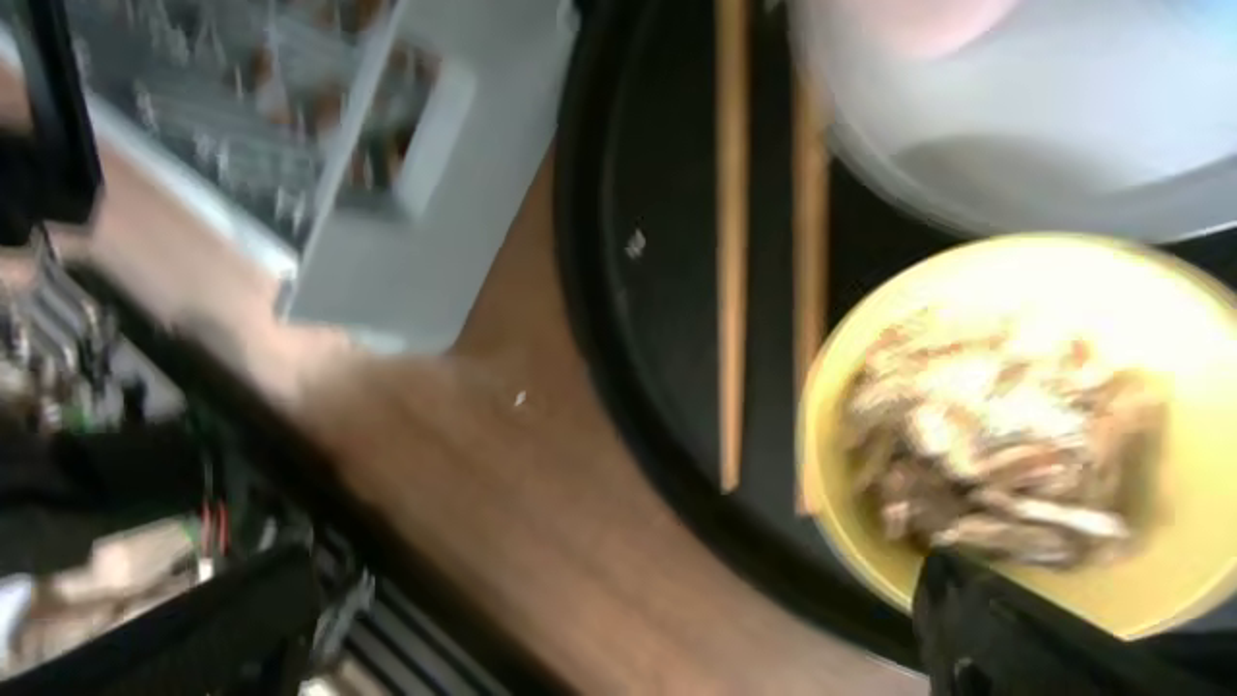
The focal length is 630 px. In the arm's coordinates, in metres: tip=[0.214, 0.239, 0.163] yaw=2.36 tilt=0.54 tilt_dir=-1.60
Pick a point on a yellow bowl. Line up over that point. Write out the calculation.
Yellow bowl: at (834, 482)
Spot straight below the gripper: (775, 416)
Gap right in the picture ≈ 0.025 m
Gap up in the picture ≈ -0.011 m
Picture right, in the arm's axes = (cos(yaw), sin(yaw)) = (cos(2.36), sin(2.36)) = (-0.710, 0.704)
Picture up, in the arm's axes = (-sin(yaw), cos(yaw)) = (-0.704, -0.710)
Move = gap right · picture right + gap up · picture up = 0.025 · (-0.710, 0.704) + (-0.011) · (-0.704, -0.710) = (-0.010, 0.025) m
Target = tip + move = (0.214, 0.239) + (-0.010, 0.025) = (0.204, 0.264) m
Length of the move = √((-0.010)² + 0.025²) = 0.027 m
Already lined up (within 0.02 m)? 0.027 ≥ 0.02, so no
